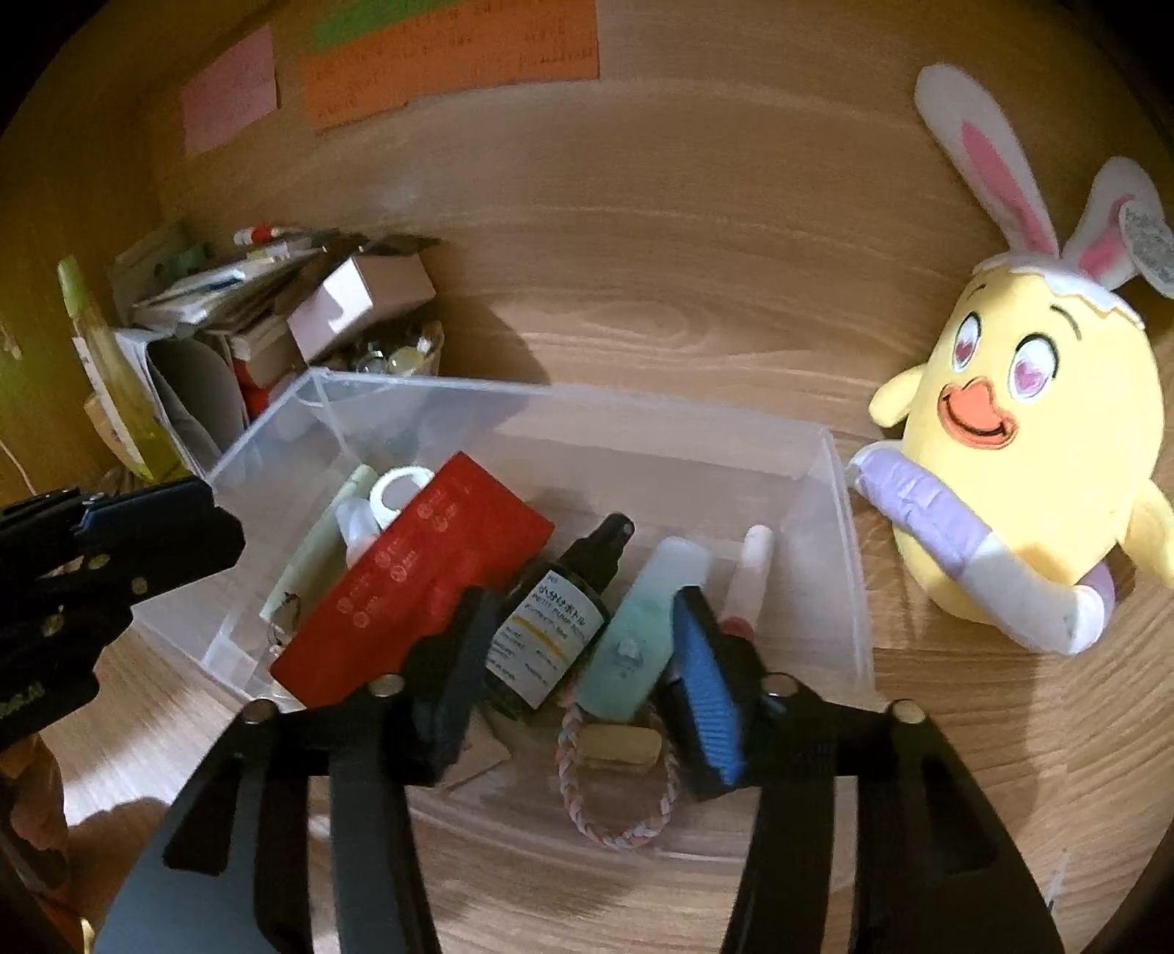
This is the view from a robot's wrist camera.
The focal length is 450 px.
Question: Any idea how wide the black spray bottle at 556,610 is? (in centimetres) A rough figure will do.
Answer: 3cm, roughly.

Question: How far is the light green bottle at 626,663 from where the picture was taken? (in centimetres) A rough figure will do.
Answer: 15cm.

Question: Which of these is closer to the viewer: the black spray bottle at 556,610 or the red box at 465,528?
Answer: It's the black spray bottle.

